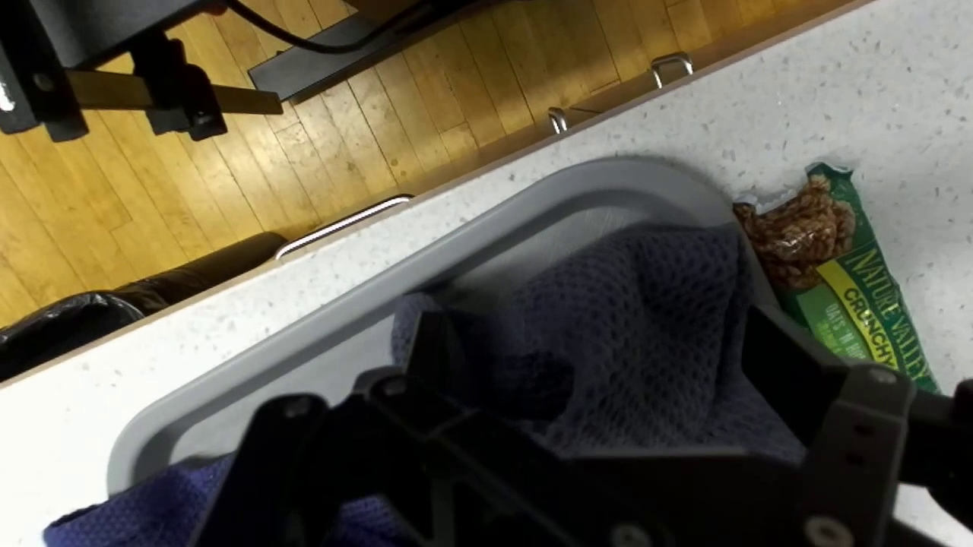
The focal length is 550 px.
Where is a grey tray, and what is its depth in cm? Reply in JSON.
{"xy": [606, 194], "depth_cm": 21.4}
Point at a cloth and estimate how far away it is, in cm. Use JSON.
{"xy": [599, 359], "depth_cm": 15.6}
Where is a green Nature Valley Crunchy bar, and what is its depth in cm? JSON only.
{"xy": [812, 236], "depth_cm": 20.7}
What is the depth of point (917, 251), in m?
0.229
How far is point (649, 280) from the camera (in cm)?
19.2
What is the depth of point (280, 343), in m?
0.228
